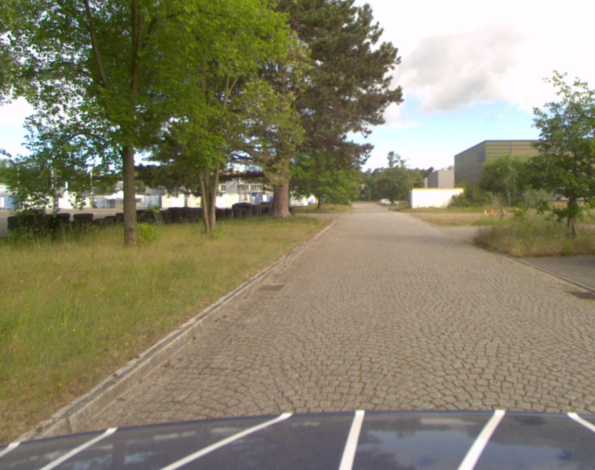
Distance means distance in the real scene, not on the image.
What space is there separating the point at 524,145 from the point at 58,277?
214ft

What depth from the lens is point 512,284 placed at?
25.9 feet

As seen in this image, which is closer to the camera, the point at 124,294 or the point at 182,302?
the point at 182,302

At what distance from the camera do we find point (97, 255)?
33.9ft

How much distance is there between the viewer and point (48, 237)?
13.2 m

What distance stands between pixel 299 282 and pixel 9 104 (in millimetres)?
5605

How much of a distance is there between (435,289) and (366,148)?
22.9 meters

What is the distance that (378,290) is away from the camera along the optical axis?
24.9 ft

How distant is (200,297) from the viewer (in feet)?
22.3

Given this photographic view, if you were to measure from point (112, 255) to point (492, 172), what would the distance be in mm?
46701

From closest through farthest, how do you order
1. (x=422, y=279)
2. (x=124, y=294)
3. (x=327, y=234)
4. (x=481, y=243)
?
(x=124, y=294)
(x=422, y=279)
(x=481, y=243)
(x=327, y=234)

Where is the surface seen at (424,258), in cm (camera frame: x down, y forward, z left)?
(66, 1133, -365)

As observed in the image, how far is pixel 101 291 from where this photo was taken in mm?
7076

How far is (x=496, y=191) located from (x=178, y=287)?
50.2m

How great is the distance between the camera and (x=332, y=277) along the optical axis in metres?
9.15

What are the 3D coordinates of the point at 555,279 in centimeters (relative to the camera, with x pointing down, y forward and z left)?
(99, 825, -560)

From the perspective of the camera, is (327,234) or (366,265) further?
(327,234)

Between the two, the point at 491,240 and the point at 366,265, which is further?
the point at 491,240

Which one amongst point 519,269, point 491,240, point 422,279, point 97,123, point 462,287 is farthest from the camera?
point 491,240

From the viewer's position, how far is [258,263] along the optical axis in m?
10.2

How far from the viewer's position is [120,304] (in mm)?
6407

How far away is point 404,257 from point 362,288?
13.5 feet

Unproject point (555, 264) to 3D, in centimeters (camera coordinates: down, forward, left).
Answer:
(80, 990, -674)
